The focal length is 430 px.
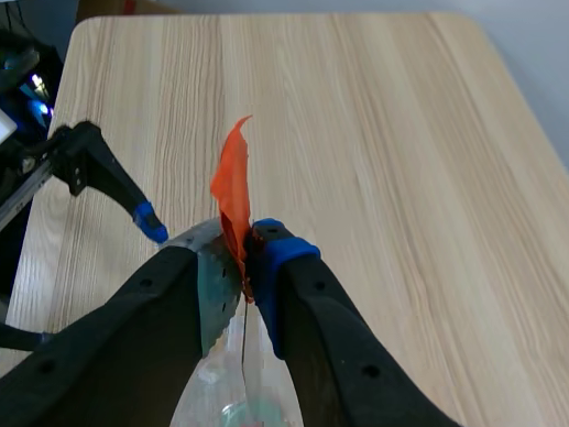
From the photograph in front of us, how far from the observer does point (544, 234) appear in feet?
1.49

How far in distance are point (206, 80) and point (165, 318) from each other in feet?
1.67

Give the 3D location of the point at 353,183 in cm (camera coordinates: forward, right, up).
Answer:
(47.8, 7.7, 3.3)

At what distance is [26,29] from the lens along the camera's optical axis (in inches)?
43.45

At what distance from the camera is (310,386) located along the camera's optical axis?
0.08 m

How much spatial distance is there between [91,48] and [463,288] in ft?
1.79

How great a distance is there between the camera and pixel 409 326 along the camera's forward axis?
390mm

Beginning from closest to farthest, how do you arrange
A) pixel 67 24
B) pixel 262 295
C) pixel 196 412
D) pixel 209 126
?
pixel 262 295, pixel 196 412, pixel 209 126, pixel 67 24

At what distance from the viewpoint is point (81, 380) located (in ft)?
0.20

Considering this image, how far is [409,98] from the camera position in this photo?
1.835ft

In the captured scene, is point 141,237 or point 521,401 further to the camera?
point 141,237

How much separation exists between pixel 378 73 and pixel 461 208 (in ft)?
0.74

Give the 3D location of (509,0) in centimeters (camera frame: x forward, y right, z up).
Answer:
(62.7, 32.8, 31.1)

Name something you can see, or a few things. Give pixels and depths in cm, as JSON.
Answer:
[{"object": "tag", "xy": [231, 183], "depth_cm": 11.0}]

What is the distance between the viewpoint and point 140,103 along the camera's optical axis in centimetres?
52.6

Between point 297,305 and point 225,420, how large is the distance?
11.41 inches

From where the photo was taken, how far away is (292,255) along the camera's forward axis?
104 mm

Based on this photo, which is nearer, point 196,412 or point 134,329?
point 134,329
